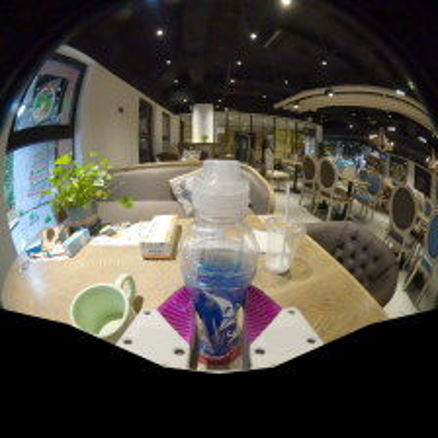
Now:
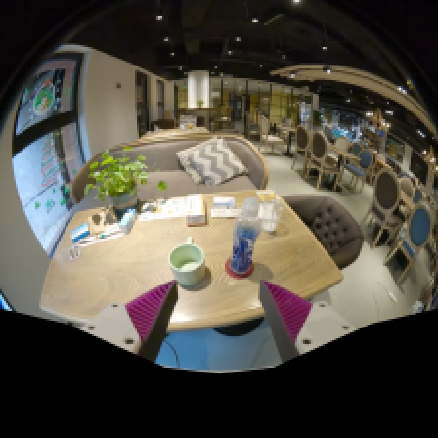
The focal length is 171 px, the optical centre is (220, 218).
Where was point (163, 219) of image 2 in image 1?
[115, 247]
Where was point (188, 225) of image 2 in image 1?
[145, 258]
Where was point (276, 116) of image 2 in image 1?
[281, 151]
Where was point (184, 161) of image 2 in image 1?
[177, 189]
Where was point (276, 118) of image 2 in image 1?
[281, 153]
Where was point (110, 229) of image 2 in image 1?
[57, 249]
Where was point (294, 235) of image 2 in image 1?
[320, 275]
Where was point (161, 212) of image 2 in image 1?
[119, 237]
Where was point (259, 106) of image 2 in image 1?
[263, 143]
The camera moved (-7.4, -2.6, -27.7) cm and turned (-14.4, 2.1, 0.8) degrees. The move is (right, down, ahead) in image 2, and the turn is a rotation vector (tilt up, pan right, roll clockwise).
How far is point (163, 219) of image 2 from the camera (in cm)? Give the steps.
Same point in image 1: (115, 247)
Lens distortion: too large to triangulate
Depth: about 69.7 cm
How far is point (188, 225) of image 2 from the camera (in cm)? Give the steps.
Same point in image 1: (145, 258)
Lens distortion: too large to triangulate
Depth: about 67.1 cm
